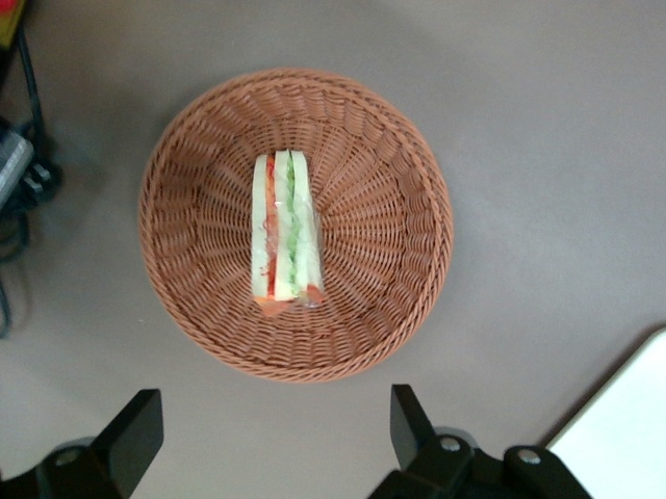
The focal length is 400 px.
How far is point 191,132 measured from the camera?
362mm

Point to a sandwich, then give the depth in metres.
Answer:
[285,229], 0.328 metres

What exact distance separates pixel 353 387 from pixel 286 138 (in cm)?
28.1

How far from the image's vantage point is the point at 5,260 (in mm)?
454

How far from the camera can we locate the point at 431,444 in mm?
108

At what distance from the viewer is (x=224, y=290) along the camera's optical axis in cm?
43.2

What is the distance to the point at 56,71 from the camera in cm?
40.7

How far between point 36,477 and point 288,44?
384 millimetres

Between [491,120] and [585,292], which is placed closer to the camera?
[491,120]

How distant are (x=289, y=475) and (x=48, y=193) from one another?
424mm

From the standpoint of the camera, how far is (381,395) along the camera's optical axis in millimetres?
460

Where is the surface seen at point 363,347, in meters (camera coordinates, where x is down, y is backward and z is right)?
(0.091, -0.395, 0.027)

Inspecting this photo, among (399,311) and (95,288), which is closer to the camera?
(399,311)

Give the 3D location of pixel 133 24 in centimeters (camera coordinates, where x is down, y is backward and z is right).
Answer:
(-22.5, -39.1, -19.7)

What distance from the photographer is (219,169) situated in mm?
402

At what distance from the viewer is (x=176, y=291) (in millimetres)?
404

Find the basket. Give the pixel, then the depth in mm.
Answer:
(396, 239), 403 mm

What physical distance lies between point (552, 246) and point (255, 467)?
16.88 inches
